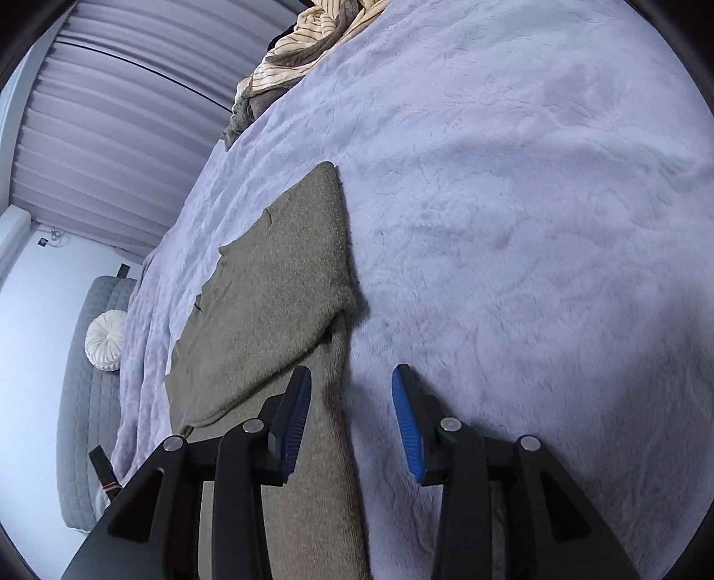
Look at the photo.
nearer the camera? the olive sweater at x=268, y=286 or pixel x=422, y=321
pixel x=422, y=321

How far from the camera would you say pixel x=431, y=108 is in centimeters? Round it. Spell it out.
fourteen centimetres

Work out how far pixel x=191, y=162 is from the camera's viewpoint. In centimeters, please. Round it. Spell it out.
one hundred forty centimetres

